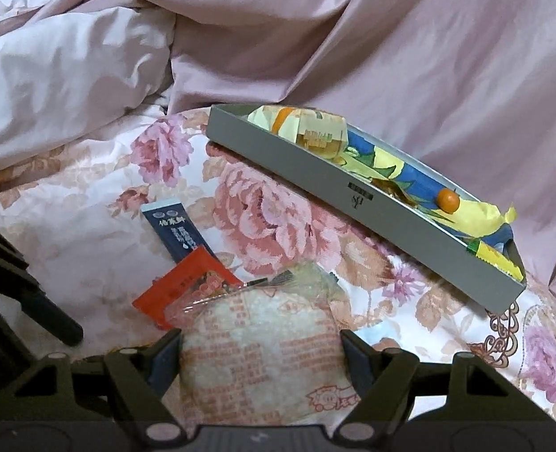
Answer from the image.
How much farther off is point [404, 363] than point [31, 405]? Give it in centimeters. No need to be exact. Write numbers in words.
Four centimetres

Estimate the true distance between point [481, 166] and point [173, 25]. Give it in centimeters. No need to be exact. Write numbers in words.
Fifty-three centimetres

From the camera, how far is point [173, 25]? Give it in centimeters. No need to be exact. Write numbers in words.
Thirty-nine centimetres

